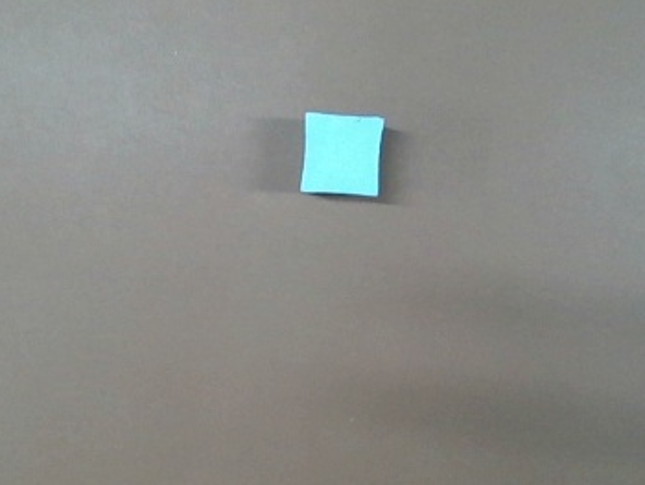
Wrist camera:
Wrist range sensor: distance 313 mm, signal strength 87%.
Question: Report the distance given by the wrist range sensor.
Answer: 313 mm

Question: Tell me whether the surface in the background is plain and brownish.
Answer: Yes, the background surface is plain and brownish.

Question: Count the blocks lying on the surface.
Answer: There is one block.

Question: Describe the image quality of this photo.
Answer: The photo is somewhat soft and grainy, with low fine detail.

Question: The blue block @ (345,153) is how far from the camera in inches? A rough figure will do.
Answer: 21

